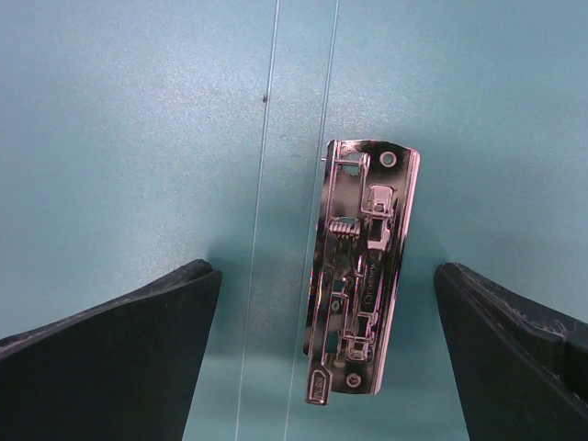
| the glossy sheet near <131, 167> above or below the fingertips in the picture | above |
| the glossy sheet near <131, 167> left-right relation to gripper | left |
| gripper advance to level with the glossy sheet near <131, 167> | 1.2 inches |
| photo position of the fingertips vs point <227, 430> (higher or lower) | higher |
